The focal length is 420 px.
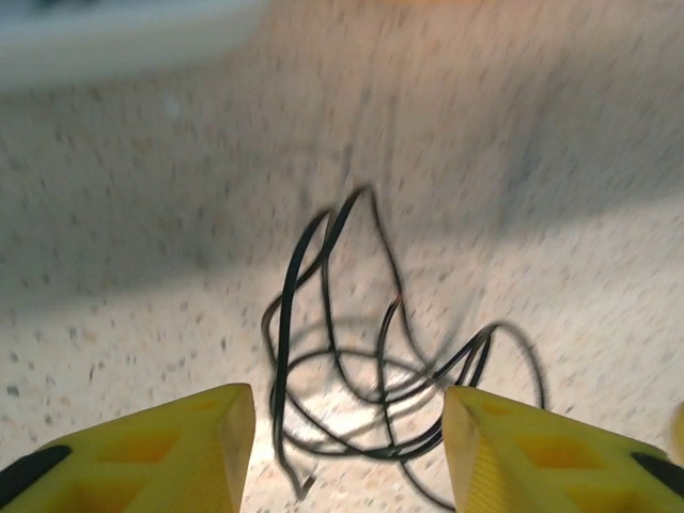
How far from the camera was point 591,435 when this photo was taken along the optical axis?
6.7 centimetres

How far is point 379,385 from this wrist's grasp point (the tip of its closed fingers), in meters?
0.101

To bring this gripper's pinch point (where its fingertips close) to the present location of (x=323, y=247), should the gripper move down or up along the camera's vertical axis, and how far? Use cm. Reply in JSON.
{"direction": "up", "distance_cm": 3.8}

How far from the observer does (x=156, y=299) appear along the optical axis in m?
0.159

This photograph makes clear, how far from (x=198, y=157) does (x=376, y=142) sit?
76 millimetres

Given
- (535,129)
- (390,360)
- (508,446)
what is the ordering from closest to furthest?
(508,446) < (390,360) < (535,129)

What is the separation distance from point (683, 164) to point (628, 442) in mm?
257

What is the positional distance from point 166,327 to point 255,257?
0.044 m

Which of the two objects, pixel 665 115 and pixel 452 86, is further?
pixel 665 115

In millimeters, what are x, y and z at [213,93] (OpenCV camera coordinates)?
(-51, -64, 163)

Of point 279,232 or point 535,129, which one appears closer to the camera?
point 279,232

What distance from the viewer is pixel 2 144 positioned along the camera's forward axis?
142mm

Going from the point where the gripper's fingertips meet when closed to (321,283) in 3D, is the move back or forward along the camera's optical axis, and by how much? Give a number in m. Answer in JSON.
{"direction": "forward", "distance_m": 0.087}

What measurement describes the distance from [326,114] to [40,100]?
0.346 feet

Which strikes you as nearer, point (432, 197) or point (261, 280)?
point (261, 280)

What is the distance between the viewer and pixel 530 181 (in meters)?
0.213

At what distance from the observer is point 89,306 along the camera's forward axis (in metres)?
0.152

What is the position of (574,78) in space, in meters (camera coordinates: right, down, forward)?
(0.124, -0.095, 0.220)

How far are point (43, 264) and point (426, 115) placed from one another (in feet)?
0.551

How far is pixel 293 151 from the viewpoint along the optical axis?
174 mm

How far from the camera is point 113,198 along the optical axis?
154 mm

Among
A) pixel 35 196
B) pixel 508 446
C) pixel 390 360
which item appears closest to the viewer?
pixel 508 446

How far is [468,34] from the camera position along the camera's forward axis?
7.82 inches

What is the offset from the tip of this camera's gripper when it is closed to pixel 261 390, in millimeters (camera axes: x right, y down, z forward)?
(-35, 22, 80)

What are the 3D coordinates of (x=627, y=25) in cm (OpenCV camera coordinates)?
(16.0, -12.9, 23.0)

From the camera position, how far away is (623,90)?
0.758 ft

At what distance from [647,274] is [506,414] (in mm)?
225
